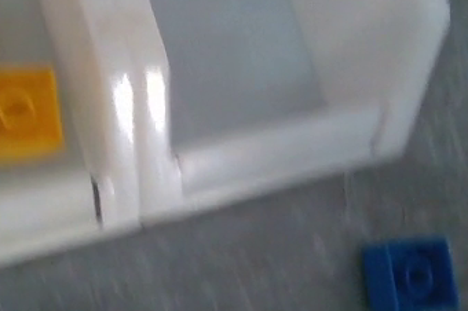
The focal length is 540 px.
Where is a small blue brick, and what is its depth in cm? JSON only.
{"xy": [408, 275], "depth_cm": 23.2}
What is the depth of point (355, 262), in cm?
25.2
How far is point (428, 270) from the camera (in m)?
0.235
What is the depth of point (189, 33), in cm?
25.4
